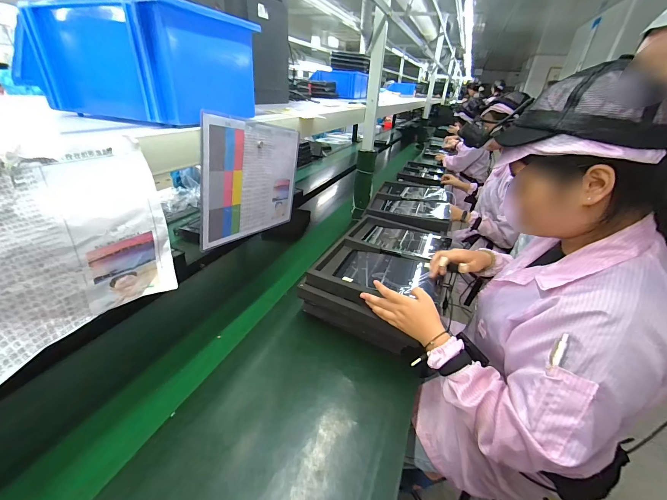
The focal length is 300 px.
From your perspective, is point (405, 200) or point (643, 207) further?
point (405, 200)

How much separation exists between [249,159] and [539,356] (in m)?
0.59

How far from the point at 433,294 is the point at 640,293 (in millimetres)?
372

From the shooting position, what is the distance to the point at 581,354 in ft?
1.33

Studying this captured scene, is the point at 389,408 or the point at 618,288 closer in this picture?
the point at 618,288

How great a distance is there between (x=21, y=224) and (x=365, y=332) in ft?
1.98

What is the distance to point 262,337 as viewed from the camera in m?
0.71

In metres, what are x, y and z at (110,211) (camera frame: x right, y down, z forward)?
(-0.249, -0.043, 0.333)

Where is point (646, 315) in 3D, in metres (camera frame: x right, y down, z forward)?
(0.390, 0.081, 0.372)

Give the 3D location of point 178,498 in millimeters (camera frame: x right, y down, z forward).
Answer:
(-217, 348, 416)

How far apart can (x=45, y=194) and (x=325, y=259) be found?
56.7 centimetres

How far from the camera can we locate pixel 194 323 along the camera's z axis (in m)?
0.74

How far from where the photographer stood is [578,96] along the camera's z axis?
0.40 metres

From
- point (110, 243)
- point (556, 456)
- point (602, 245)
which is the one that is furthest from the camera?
point (602, 245)

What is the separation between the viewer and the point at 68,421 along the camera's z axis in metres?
0.50

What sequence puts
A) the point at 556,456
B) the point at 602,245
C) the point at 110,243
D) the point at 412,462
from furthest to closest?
the point at 412,462 > the point at 602,245 > the point at 556,456 > the point at 110,243

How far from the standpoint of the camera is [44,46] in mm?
416

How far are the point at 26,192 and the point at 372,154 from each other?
1.12 m

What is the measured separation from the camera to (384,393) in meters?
0.60

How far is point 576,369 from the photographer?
0.41 m

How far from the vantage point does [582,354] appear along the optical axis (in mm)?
404

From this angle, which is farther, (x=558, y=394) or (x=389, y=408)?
(x=389, y=408)

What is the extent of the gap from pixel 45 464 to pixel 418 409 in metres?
0.69
